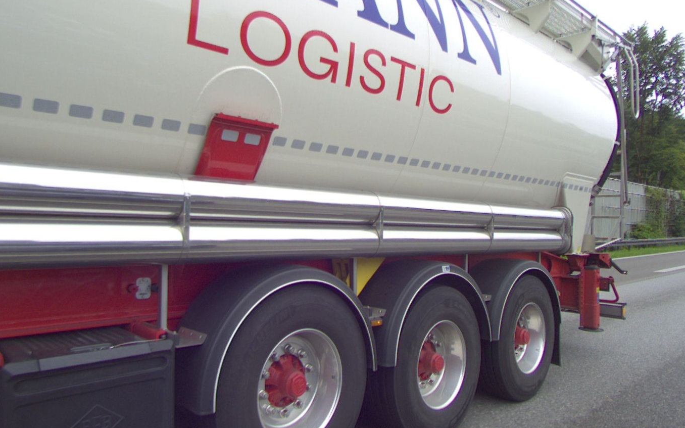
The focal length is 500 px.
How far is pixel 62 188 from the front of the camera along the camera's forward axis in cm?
210

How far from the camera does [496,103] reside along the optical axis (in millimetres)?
4004

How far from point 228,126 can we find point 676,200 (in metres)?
49.5

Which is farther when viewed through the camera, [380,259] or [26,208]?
[380,259]

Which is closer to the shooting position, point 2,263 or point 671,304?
point 2,263

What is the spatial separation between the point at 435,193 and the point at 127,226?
95.8 inches

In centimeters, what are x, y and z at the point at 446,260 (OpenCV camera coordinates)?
(90, 39, 448)

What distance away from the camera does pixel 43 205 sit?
214 centimetres

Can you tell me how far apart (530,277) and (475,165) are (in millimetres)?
1107

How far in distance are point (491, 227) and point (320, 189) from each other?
1755mm

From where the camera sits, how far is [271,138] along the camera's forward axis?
8.47 ft

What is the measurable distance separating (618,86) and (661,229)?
126 ft

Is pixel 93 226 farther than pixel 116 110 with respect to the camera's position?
Yes

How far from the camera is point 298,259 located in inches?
116

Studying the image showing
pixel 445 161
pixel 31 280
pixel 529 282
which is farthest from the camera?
pixel 529 282

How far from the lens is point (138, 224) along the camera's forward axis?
152 inches

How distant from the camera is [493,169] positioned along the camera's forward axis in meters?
4.26

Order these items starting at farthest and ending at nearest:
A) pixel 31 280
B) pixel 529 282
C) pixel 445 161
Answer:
pixel 529 282 > pixel 445 161 > pixel 31 280

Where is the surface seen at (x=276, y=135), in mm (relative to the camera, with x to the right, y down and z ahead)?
(-352, -404, 2656)

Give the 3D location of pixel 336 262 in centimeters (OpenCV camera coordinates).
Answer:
(-4, 32, 341)

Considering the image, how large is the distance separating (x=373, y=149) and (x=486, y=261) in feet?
5.80

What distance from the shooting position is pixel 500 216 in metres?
4.18

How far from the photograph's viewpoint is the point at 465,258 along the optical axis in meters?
4.67
